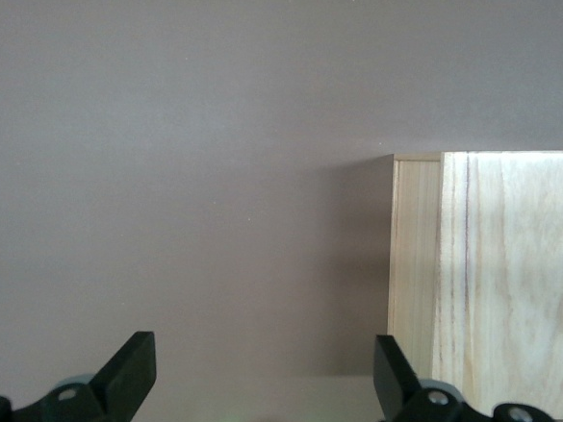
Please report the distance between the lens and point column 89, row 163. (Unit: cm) 64.4 cm
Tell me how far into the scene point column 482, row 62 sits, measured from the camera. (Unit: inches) 24.2 in
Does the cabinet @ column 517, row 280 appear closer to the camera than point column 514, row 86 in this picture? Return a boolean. true
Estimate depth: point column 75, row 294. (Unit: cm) 67.4 cm
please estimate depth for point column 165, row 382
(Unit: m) 0.693 m
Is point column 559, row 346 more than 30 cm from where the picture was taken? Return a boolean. true
